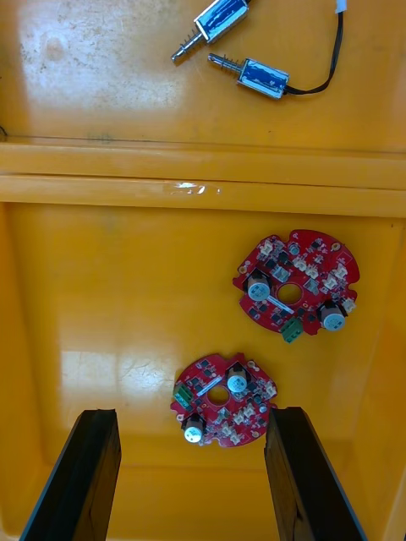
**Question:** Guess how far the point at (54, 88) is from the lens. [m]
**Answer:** Approximately 0.223 m.

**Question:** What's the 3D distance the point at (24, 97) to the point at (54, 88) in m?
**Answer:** Approximately 0.022 m.

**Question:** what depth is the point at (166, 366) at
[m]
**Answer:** Approximately 0.293 m.

